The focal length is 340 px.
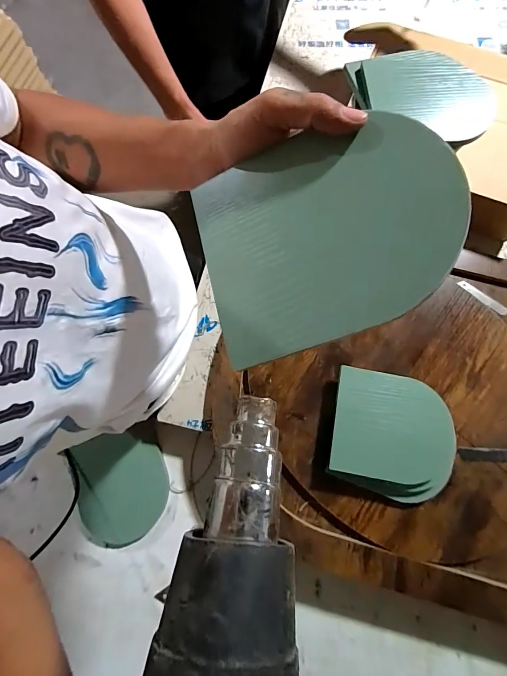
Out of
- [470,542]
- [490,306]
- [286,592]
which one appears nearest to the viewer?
[286,592]

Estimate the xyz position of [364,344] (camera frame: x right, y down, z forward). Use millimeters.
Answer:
(193, 4, 576)

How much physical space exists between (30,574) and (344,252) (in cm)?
42.8

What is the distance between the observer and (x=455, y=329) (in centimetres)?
56.6

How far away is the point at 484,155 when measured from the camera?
54.3cm

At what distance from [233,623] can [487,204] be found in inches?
26.04

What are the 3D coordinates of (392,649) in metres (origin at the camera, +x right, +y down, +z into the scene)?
(0.215, 0.462, 0.574)

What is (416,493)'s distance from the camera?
1.649 feet

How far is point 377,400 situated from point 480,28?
37.94 inches

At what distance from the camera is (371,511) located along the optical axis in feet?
1.744

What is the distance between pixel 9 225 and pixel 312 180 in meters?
0.186

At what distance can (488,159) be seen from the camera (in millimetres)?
541

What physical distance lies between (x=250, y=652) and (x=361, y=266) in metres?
0.188

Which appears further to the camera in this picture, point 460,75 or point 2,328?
point 460,75

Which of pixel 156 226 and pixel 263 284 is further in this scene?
pixel 156 226

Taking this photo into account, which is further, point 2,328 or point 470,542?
point 470,542

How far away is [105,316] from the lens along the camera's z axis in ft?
0.986

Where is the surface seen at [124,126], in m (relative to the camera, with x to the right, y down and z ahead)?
(-0.113, -0.189, 0.285)

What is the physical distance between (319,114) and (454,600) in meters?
0.639

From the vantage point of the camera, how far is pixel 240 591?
160mm

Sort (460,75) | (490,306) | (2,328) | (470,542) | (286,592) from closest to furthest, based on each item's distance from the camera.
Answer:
(286,592)
(2,328)
(460,75)
(470,542)
(490,306)

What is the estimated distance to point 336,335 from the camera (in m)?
0.204

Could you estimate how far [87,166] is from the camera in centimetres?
30.9
